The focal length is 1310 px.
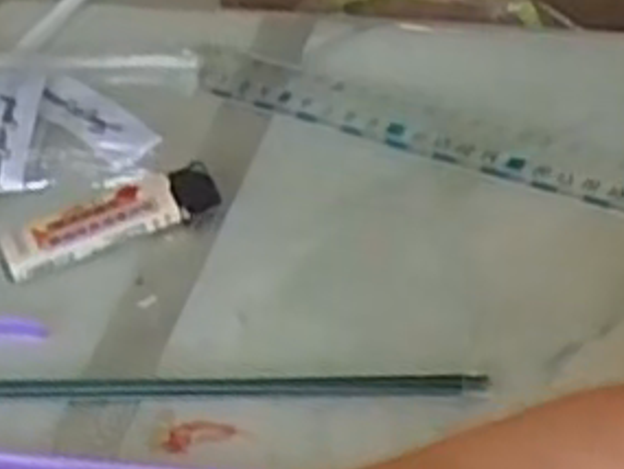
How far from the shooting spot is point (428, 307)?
0.422m

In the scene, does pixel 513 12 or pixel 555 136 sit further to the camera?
pixel 513 12

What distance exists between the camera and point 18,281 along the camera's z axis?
0.453 meters

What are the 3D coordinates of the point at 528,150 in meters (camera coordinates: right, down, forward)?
(0.079, -0.031, 0.474)

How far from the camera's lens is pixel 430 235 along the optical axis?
0.453m

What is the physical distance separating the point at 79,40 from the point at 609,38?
0.738ft

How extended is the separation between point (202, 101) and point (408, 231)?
0.372ft

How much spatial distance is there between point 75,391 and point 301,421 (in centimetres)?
7.5

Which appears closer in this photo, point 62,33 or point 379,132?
point 379,132

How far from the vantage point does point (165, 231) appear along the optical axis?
0.466m

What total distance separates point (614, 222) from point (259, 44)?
0.591ft

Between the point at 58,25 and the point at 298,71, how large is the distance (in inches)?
4.73

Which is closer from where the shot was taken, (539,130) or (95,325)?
(95,325)

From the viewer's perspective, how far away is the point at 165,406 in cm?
40.7

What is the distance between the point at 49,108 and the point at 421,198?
5.95 inches

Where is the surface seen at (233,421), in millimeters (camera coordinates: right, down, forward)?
(-24, 57, 398)

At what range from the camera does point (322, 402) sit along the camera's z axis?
1.304ft

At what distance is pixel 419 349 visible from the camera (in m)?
0.407

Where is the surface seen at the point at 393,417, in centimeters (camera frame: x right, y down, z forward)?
(2.4, 5.5, 38.9)

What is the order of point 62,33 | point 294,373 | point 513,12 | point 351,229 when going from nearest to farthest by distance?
point 294,373 → point 351,229 → point 62,33 → point 513,12

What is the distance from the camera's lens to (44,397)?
0.415 metres

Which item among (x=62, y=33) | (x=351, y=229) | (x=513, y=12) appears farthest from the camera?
(x=513, y=12)

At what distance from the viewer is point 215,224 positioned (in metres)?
0.471
